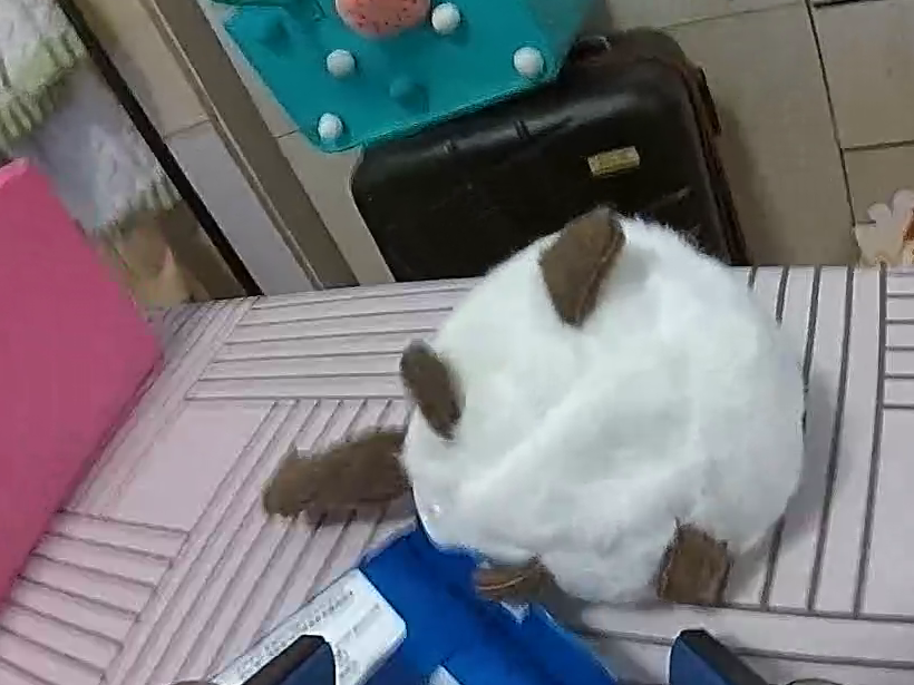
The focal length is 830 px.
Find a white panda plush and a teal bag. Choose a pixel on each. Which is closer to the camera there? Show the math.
White panda plush: at (600, 434), depth ≈ 14.5 cm
Teal bag: at (389, 28), depth ≈ 68.0 cm
Comparison: 14.5 < 68.0
Closer to the camera: white panda plush
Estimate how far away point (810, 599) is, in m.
0.164
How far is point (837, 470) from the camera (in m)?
0.184
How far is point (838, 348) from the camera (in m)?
0.210
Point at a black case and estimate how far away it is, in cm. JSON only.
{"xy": [624, 133], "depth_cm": 71.5}
